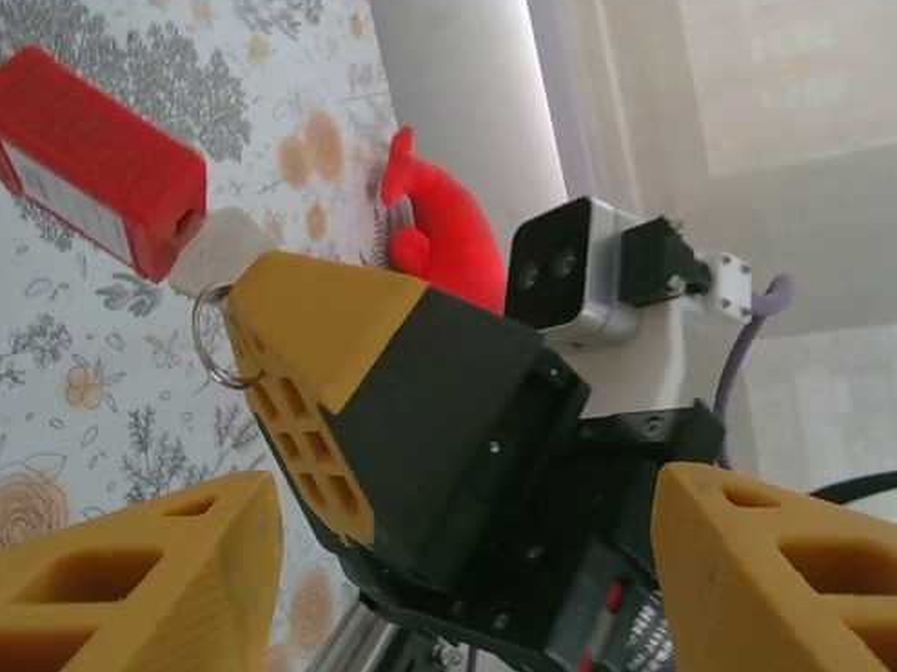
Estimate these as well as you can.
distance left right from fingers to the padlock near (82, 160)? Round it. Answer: left by 8 centimeters
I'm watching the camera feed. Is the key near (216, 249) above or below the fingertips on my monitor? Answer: above
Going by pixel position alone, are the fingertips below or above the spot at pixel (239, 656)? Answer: above
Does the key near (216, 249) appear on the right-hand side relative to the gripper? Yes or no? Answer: no
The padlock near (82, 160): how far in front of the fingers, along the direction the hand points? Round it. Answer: 7 centimeters
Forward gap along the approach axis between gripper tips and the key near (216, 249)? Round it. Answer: 8 centimeters
